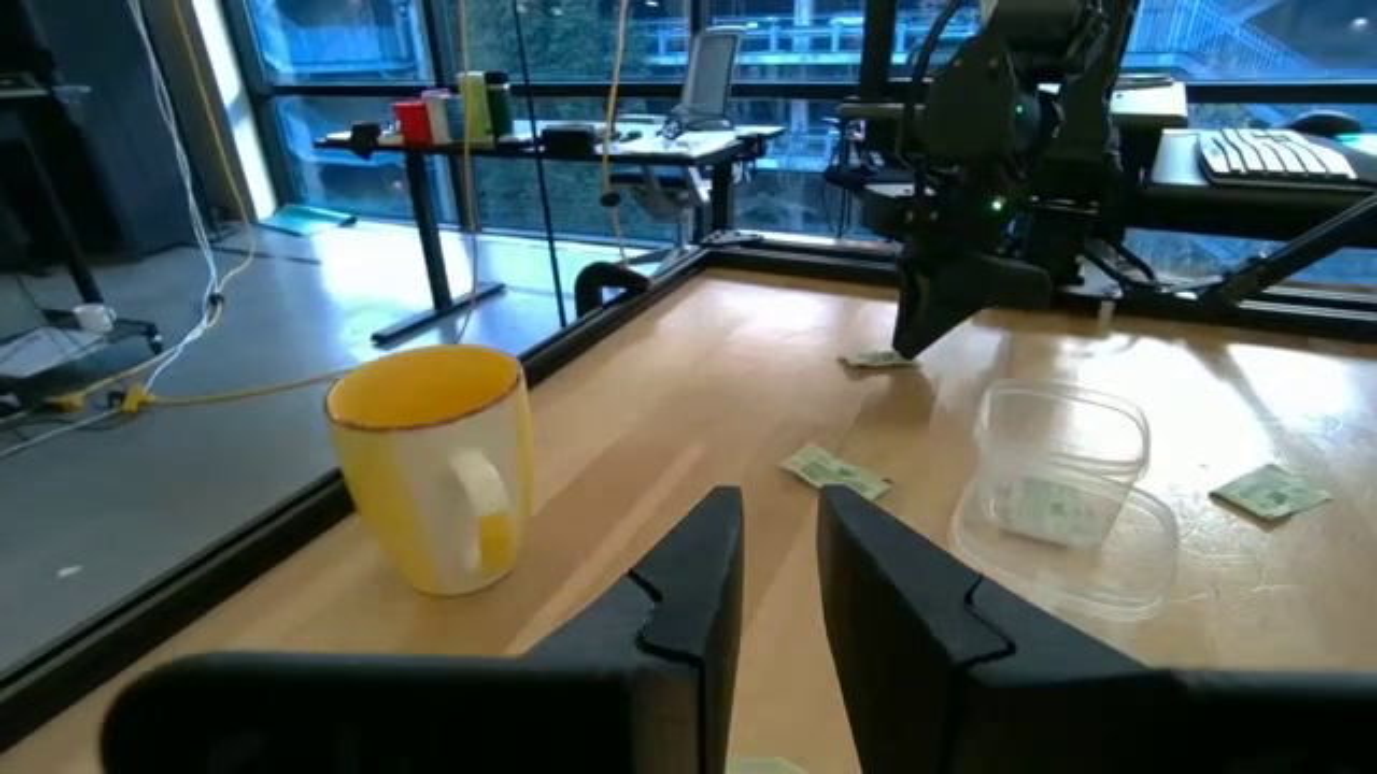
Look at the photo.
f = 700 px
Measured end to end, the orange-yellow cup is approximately 12 cm.
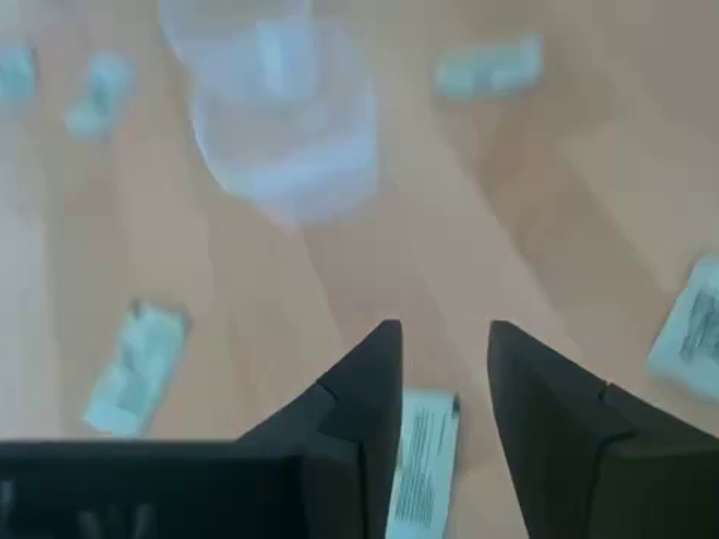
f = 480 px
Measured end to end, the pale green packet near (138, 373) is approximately 6 cm.
